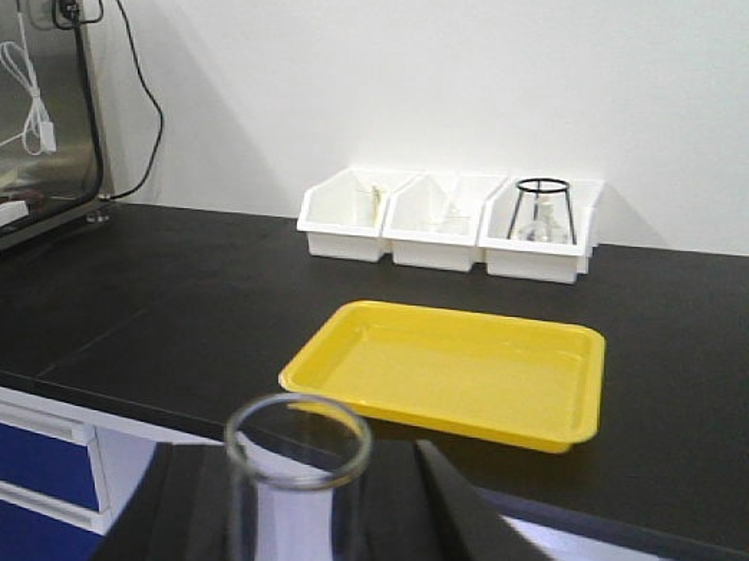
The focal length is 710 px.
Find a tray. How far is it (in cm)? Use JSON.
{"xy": [511, 380], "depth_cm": 83.2}
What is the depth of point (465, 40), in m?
1.230
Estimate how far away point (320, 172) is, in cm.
145.4
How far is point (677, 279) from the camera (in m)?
1.085
